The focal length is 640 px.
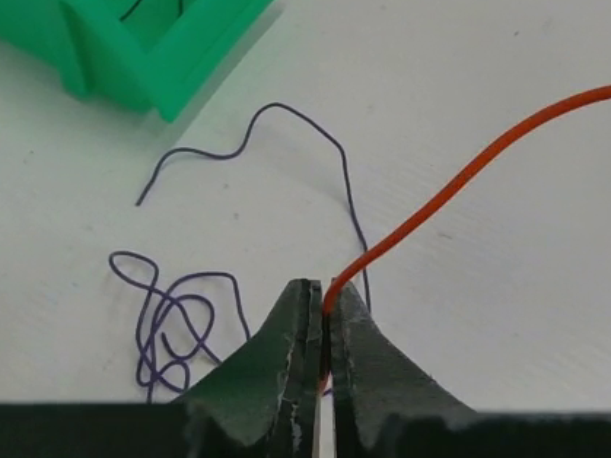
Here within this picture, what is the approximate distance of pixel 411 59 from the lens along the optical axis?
0.36m

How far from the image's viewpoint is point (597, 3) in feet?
1.32

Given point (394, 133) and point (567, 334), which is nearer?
point (567, 334)

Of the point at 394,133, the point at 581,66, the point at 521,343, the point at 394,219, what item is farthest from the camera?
the point at 581,66

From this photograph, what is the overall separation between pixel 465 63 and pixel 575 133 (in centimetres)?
7.4

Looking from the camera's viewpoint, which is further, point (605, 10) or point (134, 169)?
point (605, 10)

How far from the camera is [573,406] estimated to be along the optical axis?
0.917 feet

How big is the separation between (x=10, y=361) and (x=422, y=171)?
0.21 metres

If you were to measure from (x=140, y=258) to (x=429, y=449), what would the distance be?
26.5 cm

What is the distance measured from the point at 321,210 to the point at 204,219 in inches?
2.19

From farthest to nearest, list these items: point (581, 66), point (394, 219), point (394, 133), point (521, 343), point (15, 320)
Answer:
1. point (581, 66)
2. point (394, 133)
3. point (394, 219)
4. point (521, 343)
5. point (15, 320)

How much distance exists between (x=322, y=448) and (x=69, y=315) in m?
0.12

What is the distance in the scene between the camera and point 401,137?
0.33m

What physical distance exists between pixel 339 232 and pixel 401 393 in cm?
22.3

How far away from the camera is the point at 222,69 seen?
338mm

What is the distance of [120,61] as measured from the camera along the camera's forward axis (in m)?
0.27

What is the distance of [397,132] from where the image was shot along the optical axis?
13.16 inches

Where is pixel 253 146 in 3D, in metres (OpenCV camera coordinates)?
(-0.026, -0.041, 0.319)

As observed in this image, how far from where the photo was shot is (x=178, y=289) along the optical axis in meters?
0.28

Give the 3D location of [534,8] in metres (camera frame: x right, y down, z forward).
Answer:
(0.146, -0.140, 0.392)

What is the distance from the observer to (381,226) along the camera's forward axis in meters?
0.31

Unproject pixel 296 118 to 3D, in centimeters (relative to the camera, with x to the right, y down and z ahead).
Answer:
(-0.4, -5.7, 33.0)
